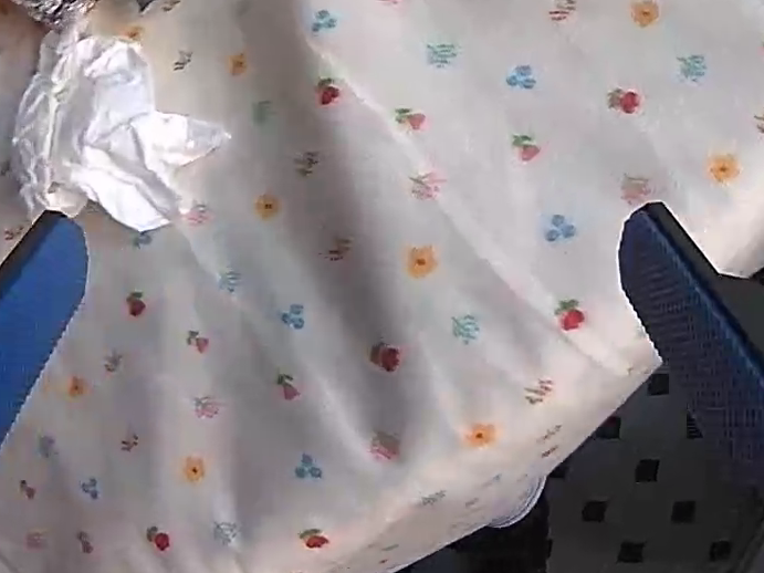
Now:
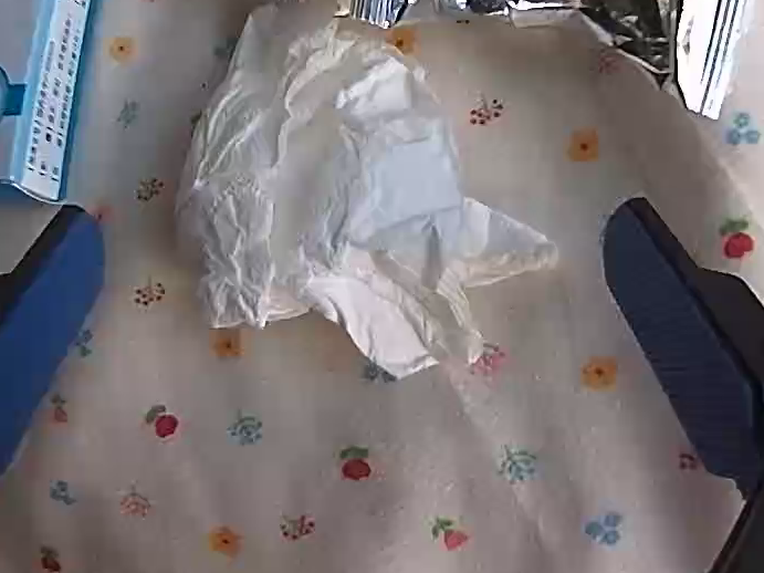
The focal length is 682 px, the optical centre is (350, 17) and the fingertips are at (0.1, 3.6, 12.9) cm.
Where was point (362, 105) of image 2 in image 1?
[99, 71]
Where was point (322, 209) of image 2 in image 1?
[74, 131]
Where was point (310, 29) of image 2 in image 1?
[68, 36]
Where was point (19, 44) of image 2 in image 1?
out of view
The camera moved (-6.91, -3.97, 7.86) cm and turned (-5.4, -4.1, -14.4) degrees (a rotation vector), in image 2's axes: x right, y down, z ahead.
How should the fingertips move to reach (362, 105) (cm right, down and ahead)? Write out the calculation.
Match in image 1: (99, 71)
Lens distortion: too large to triangulate
Depth by eye ≈ 13.9 cm
Right of the camera = (x − centre x) × depth / focal length = (362 − 350) × 13.9 / 682 = 0.2 cm
Down from the camera = (y − centre y) × depth / focal length = (105 − 17) × 13.9 / 682 = 1.8 cm
Offset = (right, down, depth) − fingertips = (0.2, 1.8, 13.9) − (0.1, 3.6, 12.9) = (0.1, -1.8, 1.0) cm
Between the fingers? maybe
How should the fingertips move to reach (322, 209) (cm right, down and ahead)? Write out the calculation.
Match in image 1: (74, 131)
Lens distortion: noticeable, but triangulation still works here
Corrected for the turn = (74, 131) rotated by (5.4, 4.1, 14.4) degrees = (119, 1)
Shift in y = 1 − 209 = -208 px
Pixels from centre = 1 − 17 = -16 px
Depth = (focal length × move down − pixels from centre × move ahead) / shift = (682 × (-3.97) − (-16) × 7.86) / (-208) = (-2707.54 − (-125.76)) / (-208) = -2581.78 / (-208) = 12.4 cm
Right of the camera = (x − centre x) × depth / focal length = (322 − 350) × 12.4 / 682 = -0.5 cm
Down from the camera = (y − centre y) × depth / focal length = (209 − 17) × 12.4 / 682 = 3.5 cm
Offset = (right, down, depth) − fingertips = (-0.5, 3.5, 12.4) − (0.1, 3.6, 12.9) = (-0.6, -0.1, -0.5) cm
Between the fingers? yes
